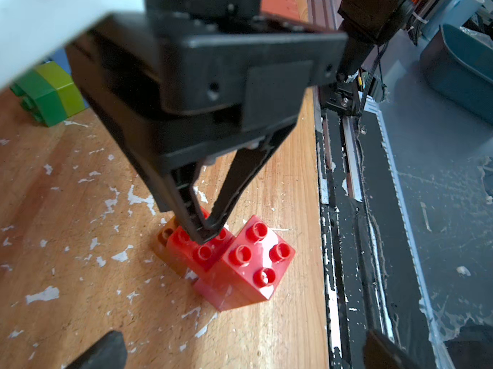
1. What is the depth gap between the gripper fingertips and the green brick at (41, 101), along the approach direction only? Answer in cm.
approx. 15.8 cm
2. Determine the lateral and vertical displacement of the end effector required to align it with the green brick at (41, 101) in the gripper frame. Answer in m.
left: 0.170 m, up: 0.069 m
